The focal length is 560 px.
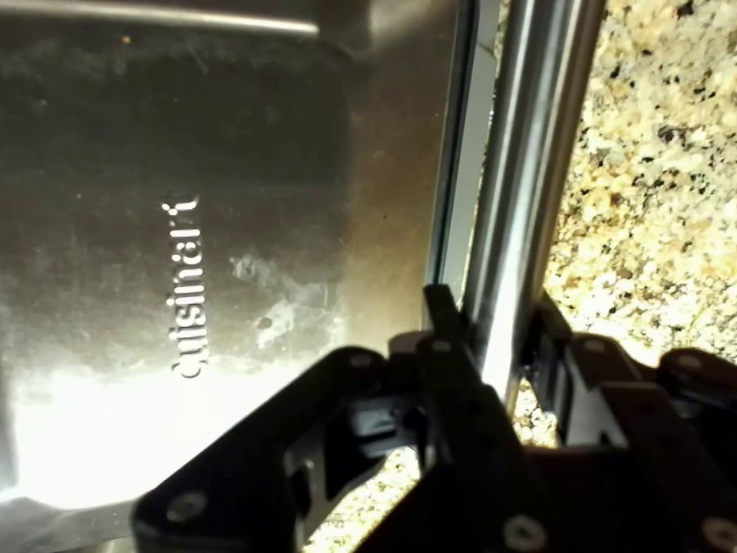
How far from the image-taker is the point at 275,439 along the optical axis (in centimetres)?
9.6

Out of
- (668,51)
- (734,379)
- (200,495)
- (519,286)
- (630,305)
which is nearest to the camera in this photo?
(200,495)

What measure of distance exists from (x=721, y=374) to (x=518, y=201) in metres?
0.057

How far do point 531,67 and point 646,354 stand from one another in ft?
1.421

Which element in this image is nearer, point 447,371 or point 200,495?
point 200,495

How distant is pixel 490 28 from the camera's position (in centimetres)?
27.6

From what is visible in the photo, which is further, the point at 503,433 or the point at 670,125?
the point at 670,125

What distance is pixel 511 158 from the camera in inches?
5.20

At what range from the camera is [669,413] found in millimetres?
95

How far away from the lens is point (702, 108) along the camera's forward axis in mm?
396

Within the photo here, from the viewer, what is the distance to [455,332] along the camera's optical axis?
136 mm

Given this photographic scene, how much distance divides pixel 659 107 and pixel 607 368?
0.344 metres

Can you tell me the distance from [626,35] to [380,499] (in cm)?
41.9

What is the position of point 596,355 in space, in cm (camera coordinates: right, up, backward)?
(5.0, -1.7, -12.3)

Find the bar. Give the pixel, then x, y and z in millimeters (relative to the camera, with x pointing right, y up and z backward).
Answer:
[535,153], at (39, 28, -130)

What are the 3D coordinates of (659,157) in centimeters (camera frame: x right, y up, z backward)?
(21.4, 8.7, -40.8)

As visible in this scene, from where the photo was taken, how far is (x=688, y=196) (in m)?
0.425

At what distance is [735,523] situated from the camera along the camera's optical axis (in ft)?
0.226
